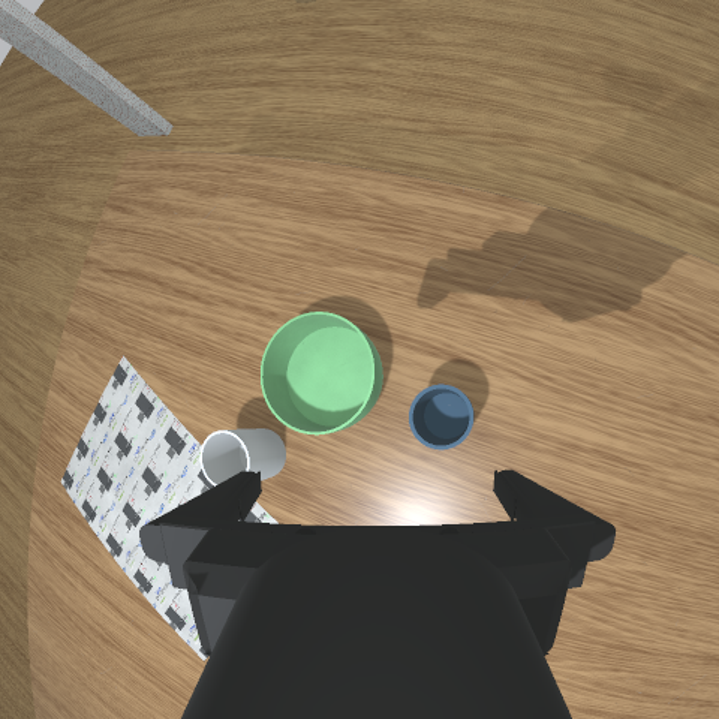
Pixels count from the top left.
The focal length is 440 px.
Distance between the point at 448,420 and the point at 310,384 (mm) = 124
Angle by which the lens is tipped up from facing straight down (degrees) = 17
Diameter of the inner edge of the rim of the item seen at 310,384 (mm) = 93
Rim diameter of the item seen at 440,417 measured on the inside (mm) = 41
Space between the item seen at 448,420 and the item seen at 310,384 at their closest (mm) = 33
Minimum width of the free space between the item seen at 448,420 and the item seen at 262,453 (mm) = 124
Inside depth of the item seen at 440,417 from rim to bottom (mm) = 47
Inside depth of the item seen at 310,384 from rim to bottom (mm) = 40
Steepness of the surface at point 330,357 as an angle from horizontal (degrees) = 0
